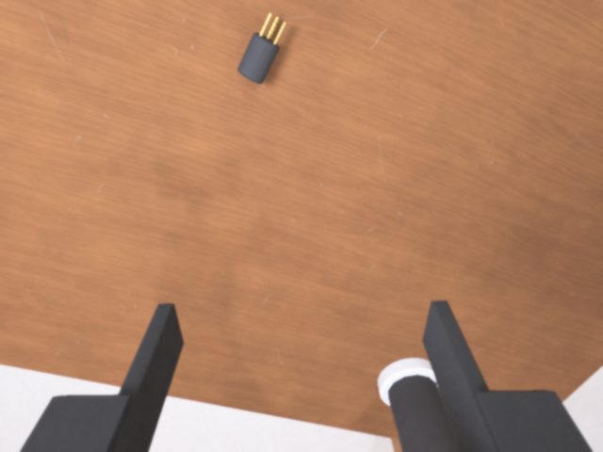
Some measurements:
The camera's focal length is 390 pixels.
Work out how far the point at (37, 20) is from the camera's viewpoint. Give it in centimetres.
31.8 centimetres
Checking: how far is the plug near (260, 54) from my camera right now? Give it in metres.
0.314 metres
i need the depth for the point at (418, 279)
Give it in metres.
0.473 metres
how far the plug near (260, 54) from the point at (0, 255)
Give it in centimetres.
36.6 centimetres
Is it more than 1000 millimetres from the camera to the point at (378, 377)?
no
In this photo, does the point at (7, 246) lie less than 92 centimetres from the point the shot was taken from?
yes
